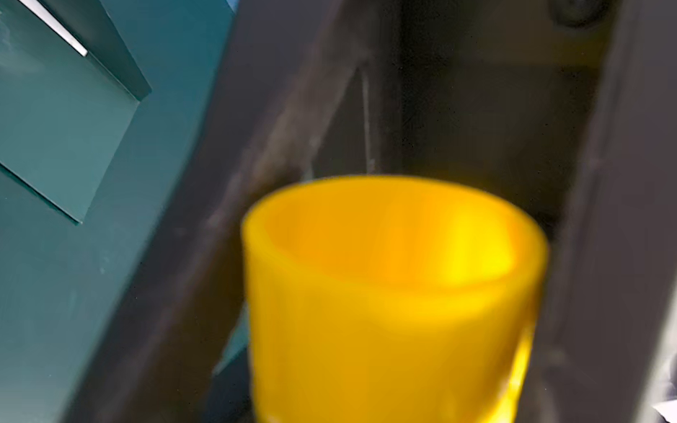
Is point (2, 2) more remote from the camera than point (134, 149)?
A: Yes B: No
Answer: B
In this picture, how far from the camera is point (102, 243)?
A: 29.3 centimetres B: 14.7 centimetres
Answer: A
Depth to point (135, 127), please.
A: 63.2 centimetres B: 34.7 centimetres
Answer: B
Who's closer to the camera, point (73, 117) or point (28, 253)?
A: point (73, 117) B: point (28, 253)
Answer: B
From this vantage point, how far off is point (46, 158)?
A: 42.2 centimetres B: 28.0 centimetres
Answer: B
Any idea how far point (73, 117) is from point (134, 149)?
A: 4.3 centimetres B: 7.3 centimetres
Answer: A
distance from point (46, 158) to point (102, 243)?
A: 0.8 centimetres B: 5.2 centimetres C: 1.5 centimetres D: 2.8 centimetres
Answer: B
How much is the distance from point (135, 127) to point (2, 2)?
A: 5.5 centimetres B: 9.3 centimetres
Answer: B
